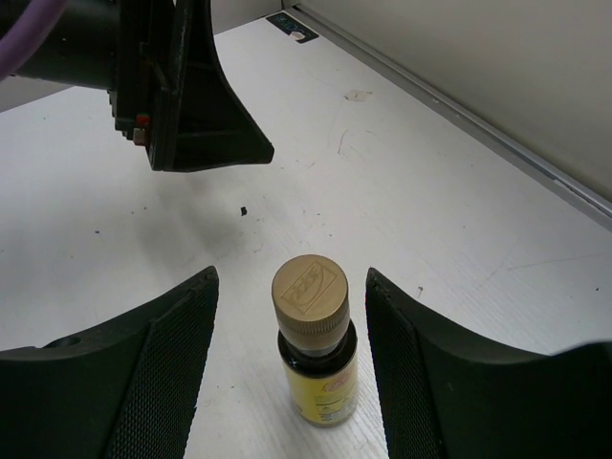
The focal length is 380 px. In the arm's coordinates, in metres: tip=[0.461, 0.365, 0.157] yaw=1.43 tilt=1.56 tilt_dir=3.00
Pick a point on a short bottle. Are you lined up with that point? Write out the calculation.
Short bottle: pixel (317, 337)
Going straight down, the gripper lands at: (290, 276)
Error right in the image ~ 0.010 m
Error up in the image ~ -0.024 m
Image right, in the arm's axes = (cos(yaw), sin(yaw)) = (cos(1.43), sin(1.43)) = (0.140, 0.990)
Image up, in the arm's axes = (-sin(yaw), cos(yaw)) = (-0.990, 0.140)
Move = error right * image right + error up * image up = 0.010 * (0.140, 0.990) + (-0.024) * (-0.990, 0.140) = (0.025, 0.007) m
New position = tip + move = (0.461, 0.365) + (0.025, 0.007) = (0.486, 0.372) m
Distance to move = sqrt(0.025**2 + 0.007**2) = 0.026 m
Lined up (within 0.02 m)? 0.026 >= 0.02, so no
